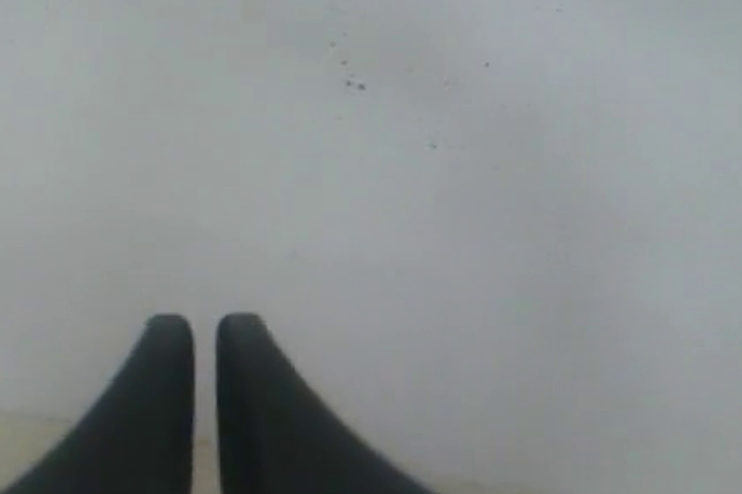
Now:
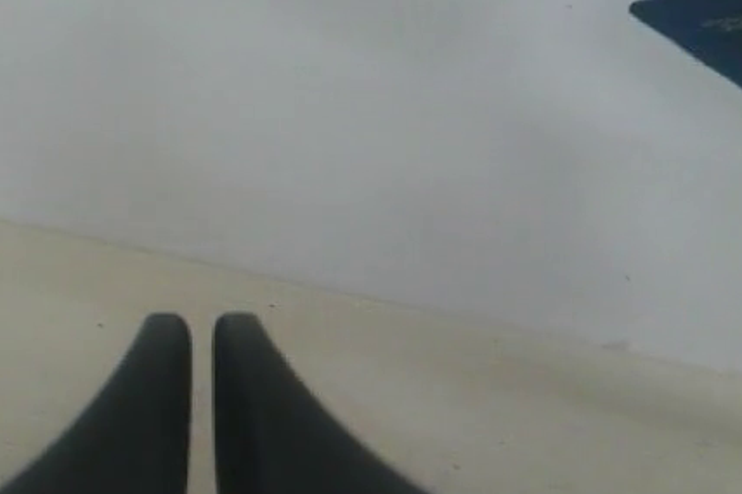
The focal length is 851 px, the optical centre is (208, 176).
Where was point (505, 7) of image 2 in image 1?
[477, 186]
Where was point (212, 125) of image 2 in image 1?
[205, 307]
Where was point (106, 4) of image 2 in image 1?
[99, 200]
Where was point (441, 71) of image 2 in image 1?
[421, 247]
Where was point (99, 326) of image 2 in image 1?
out of view
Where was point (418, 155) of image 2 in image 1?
[407, 326]
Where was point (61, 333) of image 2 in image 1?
out of view
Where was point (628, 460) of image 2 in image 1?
out of view
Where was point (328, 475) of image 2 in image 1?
on the gripper
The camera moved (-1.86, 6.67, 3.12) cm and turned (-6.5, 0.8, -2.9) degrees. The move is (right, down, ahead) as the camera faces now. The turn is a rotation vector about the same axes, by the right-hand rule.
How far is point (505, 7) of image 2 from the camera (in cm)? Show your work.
In image 1: (477, 186)
Lens distortion: small
Corrected for the turn = (477, 186) rotated by (6.5, -0.8, 2.9) degrees = (467, 103)
Parallax in y = 103 - 7 = 96 px
Pixels from centre = 103 - 176 = -73 px
Depth = (focal length × move down - pixels from centre × move ahead) / parallax = (851 × 6.67 - (-73) × 3.12) / 96 = (5676.17 - (-227.76)) / 96 = 5903.93 / 96 = 61.5 cm
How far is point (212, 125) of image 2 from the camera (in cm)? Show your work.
In image 1: (205, 307)
Lens distortion: small
Corrected for the turn = (205, 307) rotated by (6.5, -0.8, 2.9) degrees = (189, 209)
Parallax in y = 209 - 125 = 84 px
Pixels from centre = 209 - 176 = 33 px
Depth = (focal length × move down - pixels from centre × move ahead) / parallax = (851 × 6.67 - 33 × 3.12) / 84 = (5676.17 - 102.96) / 84 = 5573.21 / 84 = 66.3 cm
